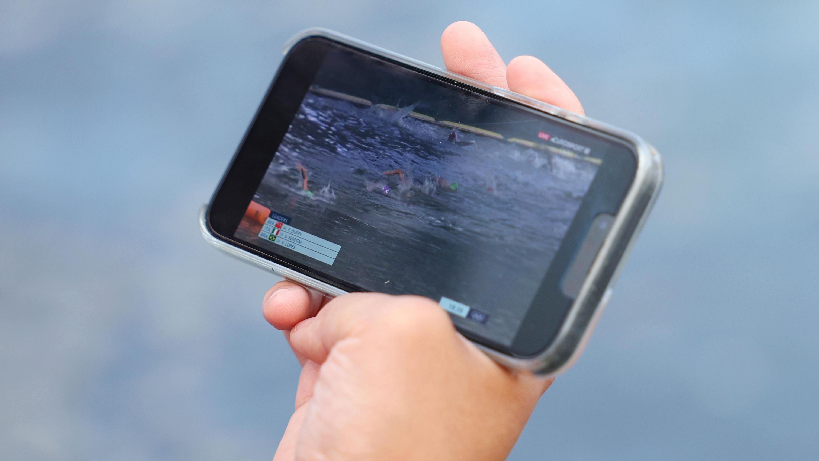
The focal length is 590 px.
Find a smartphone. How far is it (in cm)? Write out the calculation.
Location: (436, 196)
Endpoints: (242, 140), (629, 248)
Span in the image = √((629 − 242)² + (248 − 140)²) = 402 px
Actual span ≈ 14.1 cm
Distance from the camera = focal length × actual span / span in the image = 590 × 14.1 / 402 = 20.7 cm
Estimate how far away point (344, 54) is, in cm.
22.7
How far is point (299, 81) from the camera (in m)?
0.226
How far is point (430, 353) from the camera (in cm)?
17.0
